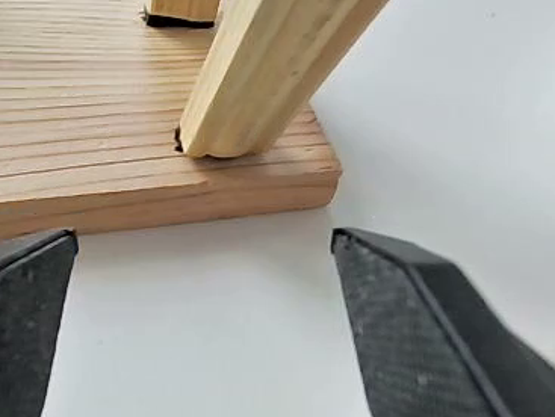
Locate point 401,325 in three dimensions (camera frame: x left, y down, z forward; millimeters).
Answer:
(-19, 18, 73)

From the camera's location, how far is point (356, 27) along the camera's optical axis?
0.448ft

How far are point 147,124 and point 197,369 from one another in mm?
96

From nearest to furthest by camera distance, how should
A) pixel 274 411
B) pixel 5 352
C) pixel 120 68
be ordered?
pixel 5 352, pixel 274 411, pixel 120 68

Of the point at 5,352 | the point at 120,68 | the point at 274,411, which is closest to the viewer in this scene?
the point at 5,352

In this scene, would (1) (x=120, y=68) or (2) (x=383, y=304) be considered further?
(1) (x=120, y=68)

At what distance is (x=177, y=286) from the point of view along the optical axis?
16.5cm

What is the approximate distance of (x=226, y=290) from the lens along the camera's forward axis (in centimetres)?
17.0

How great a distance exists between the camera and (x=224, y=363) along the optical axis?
0.154 metres

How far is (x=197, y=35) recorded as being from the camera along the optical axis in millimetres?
222

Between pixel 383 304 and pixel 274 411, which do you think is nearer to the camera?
pixel 383 304

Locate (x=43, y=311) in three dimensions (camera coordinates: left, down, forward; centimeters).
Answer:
(4.3, 1.9, 7.9)

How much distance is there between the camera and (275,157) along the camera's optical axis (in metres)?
0.185

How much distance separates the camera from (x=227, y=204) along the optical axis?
18.2 cm

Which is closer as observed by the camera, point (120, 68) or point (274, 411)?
point (274, 411)

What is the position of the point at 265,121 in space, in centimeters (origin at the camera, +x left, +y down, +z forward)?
(0.5, -3.1, 16.5)

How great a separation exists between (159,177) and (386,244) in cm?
10.1

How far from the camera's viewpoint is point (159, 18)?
21.8cm

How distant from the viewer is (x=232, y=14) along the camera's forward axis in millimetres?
135

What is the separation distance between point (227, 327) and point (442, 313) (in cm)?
10.8

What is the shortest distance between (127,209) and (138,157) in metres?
0.020

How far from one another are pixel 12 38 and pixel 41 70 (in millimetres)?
25

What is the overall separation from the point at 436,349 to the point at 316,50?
102 mm
